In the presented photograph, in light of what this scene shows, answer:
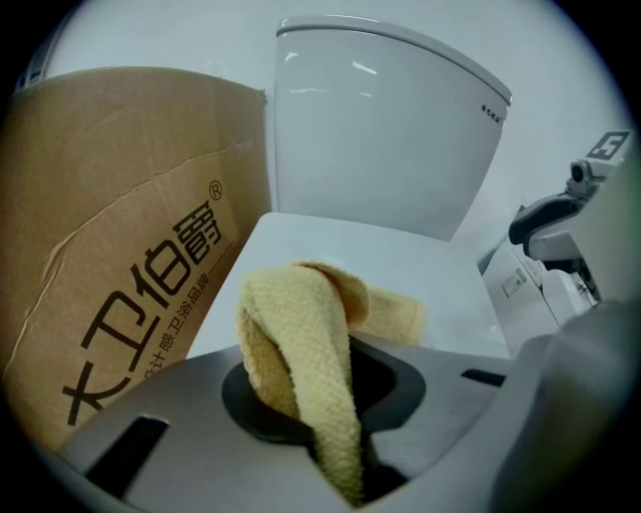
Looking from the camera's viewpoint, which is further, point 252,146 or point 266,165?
point 266,165

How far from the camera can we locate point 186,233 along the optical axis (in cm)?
17.5

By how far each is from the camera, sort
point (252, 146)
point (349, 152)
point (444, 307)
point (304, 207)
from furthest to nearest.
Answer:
1. point (252, 146)
2. point (304, 207)
3. point (349, 152)
4. point (444, 307)

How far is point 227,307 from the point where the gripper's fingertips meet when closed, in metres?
0.10

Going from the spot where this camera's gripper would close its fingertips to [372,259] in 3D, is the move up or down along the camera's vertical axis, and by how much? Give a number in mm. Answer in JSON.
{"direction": "up", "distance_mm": 50}

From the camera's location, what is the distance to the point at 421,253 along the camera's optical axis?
0.19 meters

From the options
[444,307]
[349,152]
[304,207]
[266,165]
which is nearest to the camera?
[444,307]

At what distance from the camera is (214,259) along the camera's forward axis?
241 millimetres

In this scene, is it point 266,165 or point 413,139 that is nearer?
point 413,139

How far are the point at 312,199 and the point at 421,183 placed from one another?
0.17m

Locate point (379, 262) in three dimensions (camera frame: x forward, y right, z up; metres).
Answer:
(0.173, 0.070, -0.007)

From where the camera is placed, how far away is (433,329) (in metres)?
0.13

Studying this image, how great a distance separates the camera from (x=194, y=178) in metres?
0.17

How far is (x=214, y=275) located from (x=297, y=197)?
20.5cm

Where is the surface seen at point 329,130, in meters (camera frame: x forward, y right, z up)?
(0.166, 0.011, 0.166)

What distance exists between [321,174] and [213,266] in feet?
0.79

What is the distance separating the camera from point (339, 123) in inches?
6.22

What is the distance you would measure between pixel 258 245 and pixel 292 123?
0.17m

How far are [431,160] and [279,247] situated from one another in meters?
0.24

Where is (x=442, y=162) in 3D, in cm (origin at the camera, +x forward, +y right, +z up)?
(16.4, 17.7, 13.7)

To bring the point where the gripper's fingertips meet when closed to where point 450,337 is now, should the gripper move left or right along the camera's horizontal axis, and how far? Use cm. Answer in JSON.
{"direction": "right", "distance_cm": 13.1}

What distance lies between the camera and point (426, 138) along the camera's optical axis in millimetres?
149

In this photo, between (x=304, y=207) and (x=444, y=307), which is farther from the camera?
(x=304, y=207)

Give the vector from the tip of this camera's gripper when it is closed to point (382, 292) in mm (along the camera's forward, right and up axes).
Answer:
(40, 56, 16)

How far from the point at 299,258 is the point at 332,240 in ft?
0.15

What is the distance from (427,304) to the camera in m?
0.14

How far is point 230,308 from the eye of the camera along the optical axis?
12.4cm
